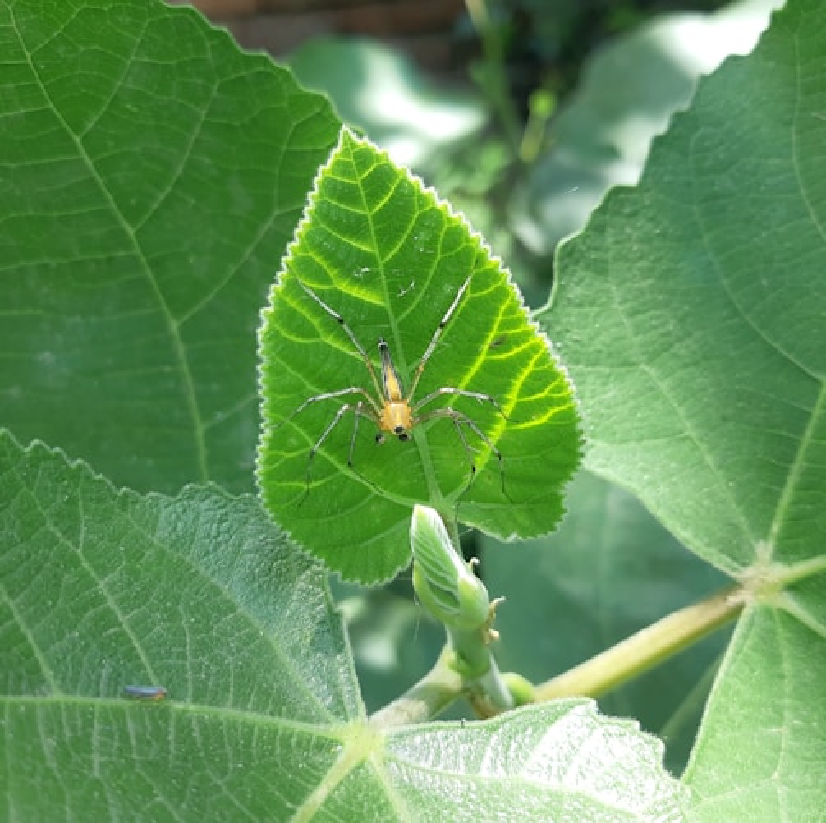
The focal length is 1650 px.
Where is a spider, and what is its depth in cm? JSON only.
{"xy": [394, 396], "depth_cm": 15.7}
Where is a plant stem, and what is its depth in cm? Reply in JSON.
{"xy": [644, 648], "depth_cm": 17.0}
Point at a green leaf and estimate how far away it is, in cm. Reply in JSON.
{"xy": [406, 308], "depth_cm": 15.4}
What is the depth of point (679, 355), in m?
0.18
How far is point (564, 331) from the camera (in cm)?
18.1
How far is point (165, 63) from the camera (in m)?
0.17
